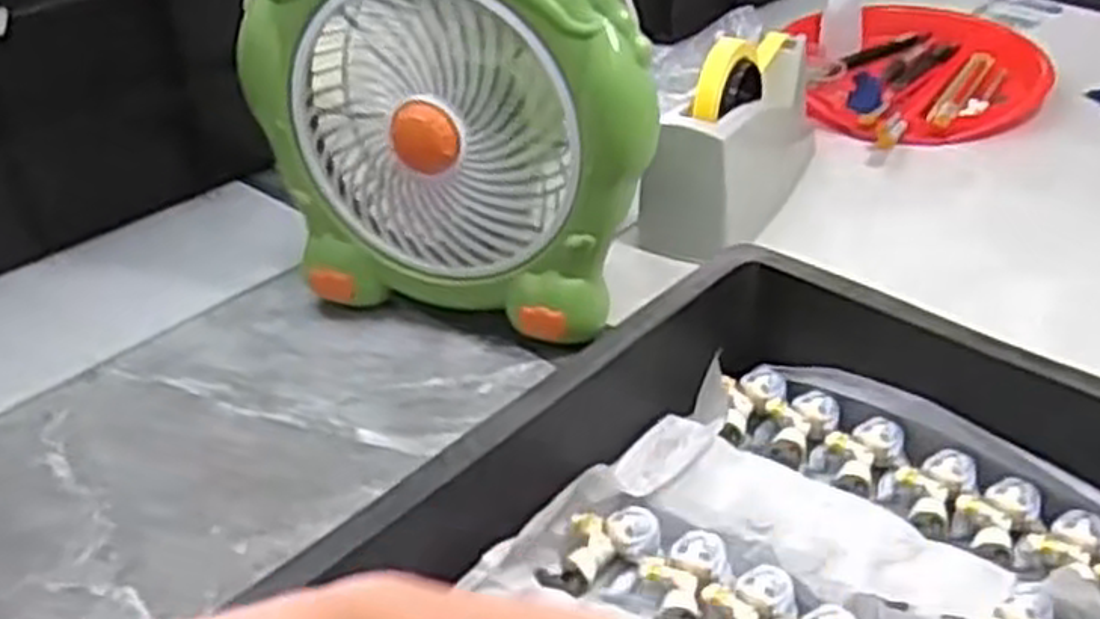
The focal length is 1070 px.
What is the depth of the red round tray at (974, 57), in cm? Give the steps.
Edge pixels: (811, 85), (1039, 111)
Real span ~ 21.3 cm
Span in the image = sqrt((1039 - 811)**2 + (111 - 85)**2) = 229 px
Depth = focal length * real span / span in the image = 1070 * 21.3 / 229 = 99.5 cm
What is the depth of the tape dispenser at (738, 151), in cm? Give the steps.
Edge pixels: (772, 31), (700, 261)
Real span ~ 18.4 cm
Span in the image = sqrt((772 - 700)**2 + (261 - 31)**2) = 241 px
Depth = focal length * real span / span in the image = 1070 * 18.4 / 241 = 81.7 cm
